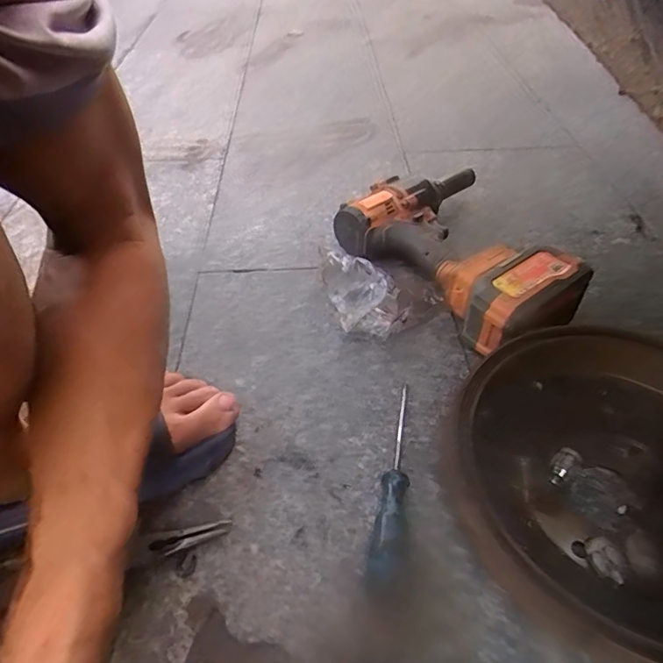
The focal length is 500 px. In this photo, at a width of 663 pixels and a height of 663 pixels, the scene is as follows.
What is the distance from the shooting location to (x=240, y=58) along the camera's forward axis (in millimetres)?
1090

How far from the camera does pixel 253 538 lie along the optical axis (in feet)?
1.274

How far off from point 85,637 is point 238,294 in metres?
0.418

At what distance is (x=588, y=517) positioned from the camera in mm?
389

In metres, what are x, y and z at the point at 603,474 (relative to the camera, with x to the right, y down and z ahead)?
(0.228, 0.119, 0.415)

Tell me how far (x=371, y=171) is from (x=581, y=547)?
0.584 meters

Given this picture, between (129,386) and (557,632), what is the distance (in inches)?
12.78

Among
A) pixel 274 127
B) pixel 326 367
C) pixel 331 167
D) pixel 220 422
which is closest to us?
pixel 220 422

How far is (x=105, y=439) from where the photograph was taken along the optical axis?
0.810 ft

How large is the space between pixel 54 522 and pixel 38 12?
21.1 centimetres

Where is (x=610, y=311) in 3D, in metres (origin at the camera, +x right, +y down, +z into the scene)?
(0.320, -0.023, 0.567)

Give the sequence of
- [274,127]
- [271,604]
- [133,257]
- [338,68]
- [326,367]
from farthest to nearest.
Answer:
[338,68] > [274,127] > [326,367] > [271,604] > [133,257]

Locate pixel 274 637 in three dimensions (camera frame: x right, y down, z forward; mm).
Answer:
(-39, 211, 342)

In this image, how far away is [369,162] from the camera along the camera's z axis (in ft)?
2.582

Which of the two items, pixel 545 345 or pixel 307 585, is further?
pixel 545 345

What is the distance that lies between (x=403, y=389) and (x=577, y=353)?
0.520 ft

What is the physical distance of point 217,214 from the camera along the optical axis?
27.60 inches

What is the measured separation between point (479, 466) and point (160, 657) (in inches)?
10.89

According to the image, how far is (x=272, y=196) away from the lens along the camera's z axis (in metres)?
0.729

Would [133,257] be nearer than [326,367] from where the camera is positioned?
Yes

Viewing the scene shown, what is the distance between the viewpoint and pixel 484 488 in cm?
40.8

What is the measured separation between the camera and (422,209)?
585mm

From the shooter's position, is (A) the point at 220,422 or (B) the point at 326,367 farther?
(B) the point at 326,367
